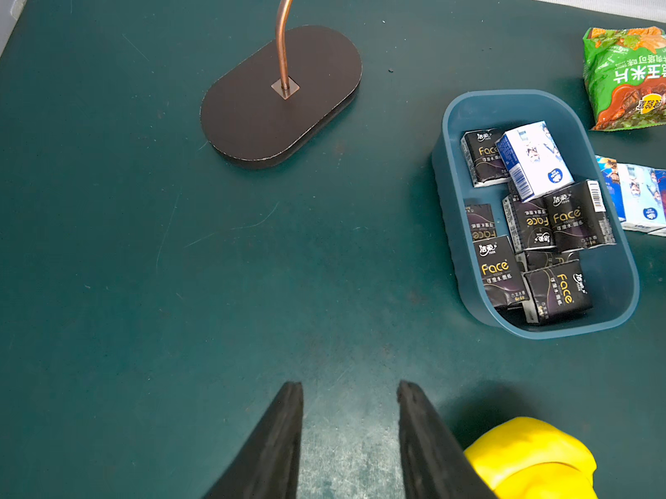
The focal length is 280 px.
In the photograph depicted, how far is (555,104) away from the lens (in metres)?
0.283

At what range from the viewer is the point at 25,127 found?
1.088ft

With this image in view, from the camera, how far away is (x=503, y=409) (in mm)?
271

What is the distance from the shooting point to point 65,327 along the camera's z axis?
0.283 m

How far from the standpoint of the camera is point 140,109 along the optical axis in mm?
341

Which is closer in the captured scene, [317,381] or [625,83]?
[317,381]

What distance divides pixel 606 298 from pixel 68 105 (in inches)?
24.01

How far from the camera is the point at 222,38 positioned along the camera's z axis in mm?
370

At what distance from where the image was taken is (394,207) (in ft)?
1.050

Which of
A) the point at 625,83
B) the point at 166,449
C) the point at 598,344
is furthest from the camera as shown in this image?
the point at 625,83

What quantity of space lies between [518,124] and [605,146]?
6.11 inches

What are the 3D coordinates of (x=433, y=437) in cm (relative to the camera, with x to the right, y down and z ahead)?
(2.4, 4.2, 6.6)

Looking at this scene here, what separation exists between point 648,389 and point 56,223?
0.642 m

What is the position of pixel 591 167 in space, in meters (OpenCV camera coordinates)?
(0.267, -0.079, 0.266)

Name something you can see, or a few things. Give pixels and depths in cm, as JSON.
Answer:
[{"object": "storage box", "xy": [469, 266], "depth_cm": 25.4}]

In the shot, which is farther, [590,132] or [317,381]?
[590,132]

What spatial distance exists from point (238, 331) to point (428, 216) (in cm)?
23.6

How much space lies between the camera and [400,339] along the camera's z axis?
0.937 ft
